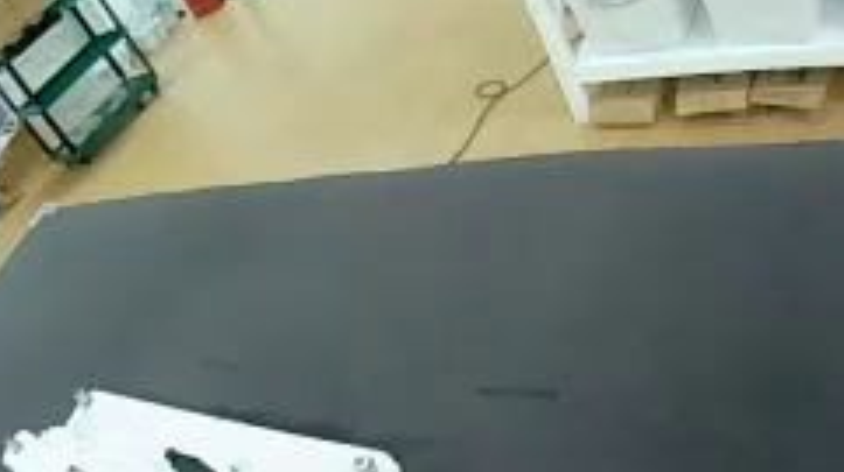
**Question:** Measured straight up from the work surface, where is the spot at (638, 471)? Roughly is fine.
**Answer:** Its height is 0 cm.

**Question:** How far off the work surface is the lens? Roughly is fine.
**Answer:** The camera is at 28 cm.

